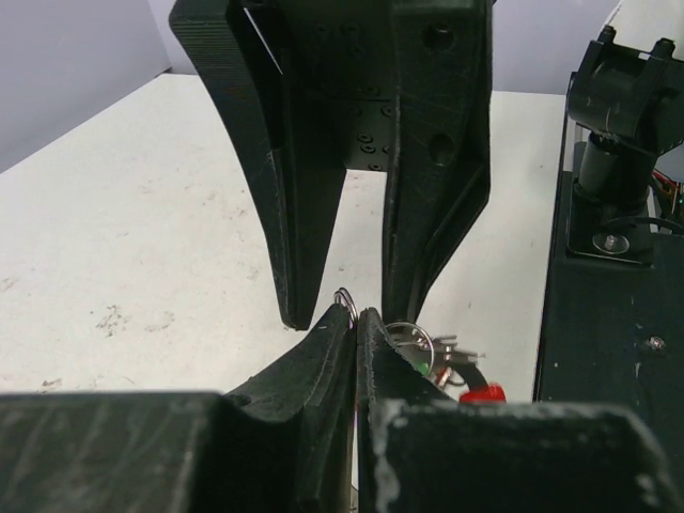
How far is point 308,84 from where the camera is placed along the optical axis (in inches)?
6.52

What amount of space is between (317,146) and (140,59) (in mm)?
831

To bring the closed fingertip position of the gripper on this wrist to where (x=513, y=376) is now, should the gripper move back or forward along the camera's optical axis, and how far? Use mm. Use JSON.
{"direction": "forward", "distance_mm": 170}

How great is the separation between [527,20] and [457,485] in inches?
29.29

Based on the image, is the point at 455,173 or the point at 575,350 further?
the point at 575,350

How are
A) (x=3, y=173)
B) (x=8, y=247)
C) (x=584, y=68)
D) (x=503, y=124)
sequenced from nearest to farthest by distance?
1. (x=584, y=68)
2. (x=8, y=247)
3. (x=503, y=124)
4. (x=3, y=173)

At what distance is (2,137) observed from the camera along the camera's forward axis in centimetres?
68.4

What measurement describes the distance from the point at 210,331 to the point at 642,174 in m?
0.40

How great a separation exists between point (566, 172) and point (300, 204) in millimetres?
412

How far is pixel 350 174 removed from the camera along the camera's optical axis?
21.20 inches

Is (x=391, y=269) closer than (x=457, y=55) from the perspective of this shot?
No

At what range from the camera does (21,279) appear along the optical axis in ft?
1.55

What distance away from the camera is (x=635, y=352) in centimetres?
31.8

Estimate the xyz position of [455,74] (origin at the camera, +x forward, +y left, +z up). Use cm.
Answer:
(12.1, -3.0, 4.8)

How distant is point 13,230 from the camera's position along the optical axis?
0.54m

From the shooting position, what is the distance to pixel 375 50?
5.63 inches

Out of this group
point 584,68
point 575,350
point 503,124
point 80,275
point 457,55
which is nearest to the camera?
point 457,55

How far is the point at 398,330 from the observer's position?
0.16m

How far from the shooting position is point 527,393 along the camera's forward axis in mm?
308

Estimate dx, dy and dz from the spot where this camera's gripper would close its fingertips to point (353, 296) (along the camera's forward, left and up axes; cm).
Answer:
(24.8, -0.6, -1.6)

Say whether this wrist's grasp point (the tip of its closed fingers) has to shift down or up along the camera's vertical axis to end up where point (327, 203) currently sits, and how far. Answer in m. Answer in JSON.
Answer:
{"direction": "up", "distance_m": 0.041}

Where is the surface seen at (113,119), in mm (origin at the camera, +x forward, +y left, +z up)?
(739, 353, 213)

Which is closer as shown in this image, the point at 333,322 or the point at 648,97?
the point at 333,322

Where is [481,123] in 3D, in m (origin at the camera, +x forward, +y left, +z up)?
(0.148, -0.046, 0.043)

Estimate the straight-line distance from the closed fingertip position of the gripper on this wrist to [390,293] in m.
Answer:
0.02

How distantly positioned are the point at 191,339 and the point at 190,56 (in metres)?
0.28

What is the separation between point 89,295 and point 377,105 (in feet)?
1.25
